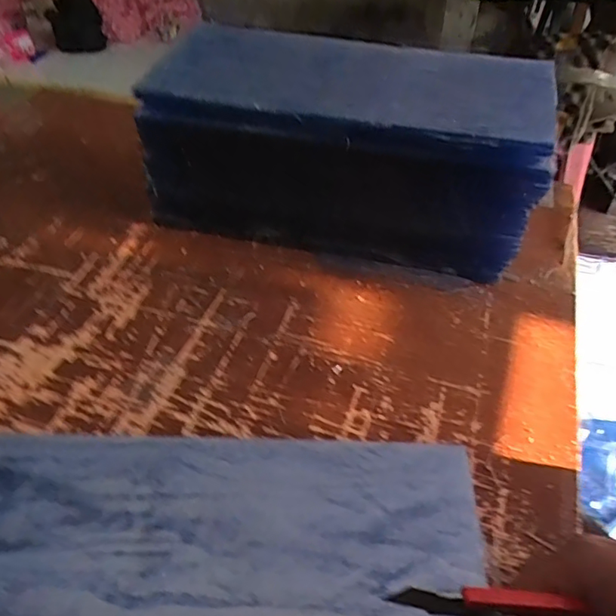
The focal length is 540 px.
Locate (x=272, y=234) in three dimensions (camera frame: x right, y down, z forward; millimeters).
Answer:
(-38, -77, 567)

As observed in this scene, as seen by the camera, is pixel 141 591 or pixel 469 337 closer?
pixel 141 591

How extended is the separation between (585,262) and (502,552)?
1689 mm

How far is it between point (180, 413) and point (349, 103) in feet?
0.977

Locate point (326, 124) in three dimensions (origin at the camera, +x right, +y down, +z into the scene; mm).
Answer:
(16, -158, 467)

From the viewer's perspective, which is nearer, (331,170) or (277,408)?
(277,408)

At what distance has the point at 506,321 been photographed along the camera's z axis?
512 mm

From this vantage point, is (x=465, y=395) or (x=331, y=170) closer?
(x=465, y=395)

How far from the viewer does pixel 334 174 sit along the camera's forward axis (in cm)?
50.8

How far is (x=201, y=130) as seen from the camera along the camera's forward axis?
50.2cm

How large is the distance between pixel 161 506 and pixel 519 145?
38.3 centimetres

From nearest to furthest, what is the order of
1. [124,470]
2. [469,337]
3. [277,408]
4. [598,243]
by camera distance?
[124,470] → [277,408] → [469,337] → [598,243]

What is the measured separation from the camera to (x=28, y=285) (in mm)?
526

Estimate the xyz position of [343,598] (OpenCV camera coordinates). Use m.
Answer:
(0.022, 0.181, 0.337)

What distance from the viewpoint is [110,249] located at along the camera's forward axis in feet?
1.874

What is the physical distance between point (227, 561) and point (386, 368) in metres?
0.203

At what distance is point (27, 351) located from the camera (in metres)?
0.478

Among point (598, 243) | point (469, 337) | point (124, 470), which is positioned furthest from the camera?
point (598, 243)

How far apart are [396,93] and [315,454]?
32.0 centimetres

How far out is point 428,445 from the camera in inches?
16.28

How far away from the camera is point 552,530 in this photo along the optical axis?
14.98 inches

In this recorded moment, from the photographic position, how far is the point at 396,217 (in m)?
0.524

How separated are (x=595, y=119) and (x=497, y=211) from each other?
3.836ft
